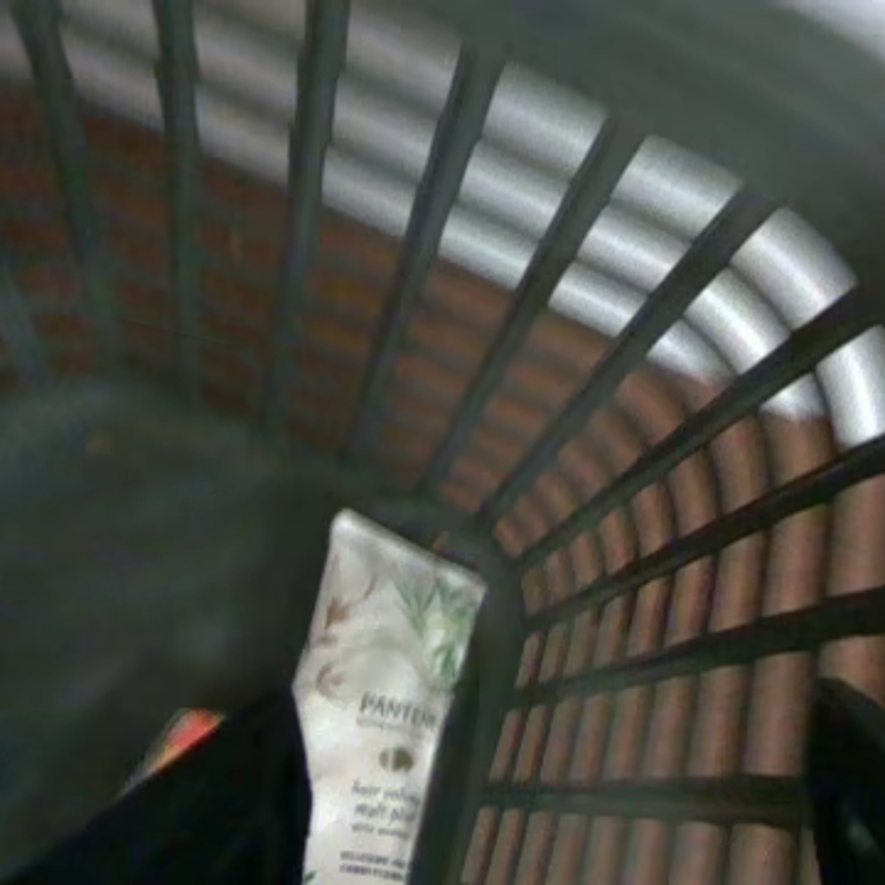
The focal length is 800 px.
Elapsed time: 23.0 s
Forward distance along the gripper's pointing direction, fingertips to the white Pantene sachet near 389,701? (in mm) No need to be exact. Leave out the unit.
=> 143
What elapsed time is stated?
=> 23.0 seconds
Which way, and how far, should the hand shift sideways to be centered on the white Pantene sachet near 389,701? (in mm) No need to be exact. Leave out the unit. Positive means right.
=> -61
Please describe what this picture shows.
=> The picture shows the inside of a dark container with ribbed, slatted sides in brown and silvery white, holding a pale Pantene package and a partly hidden item with a red and orange area, with dark shapes at the lower edges of the view.
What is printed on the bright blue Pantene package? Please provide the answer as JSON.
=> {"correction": "The Pantene package is not bright blue; it is mostly white.", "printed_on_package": ["the brand name Pantene", "a green plant design", "smaller lines of text"]}
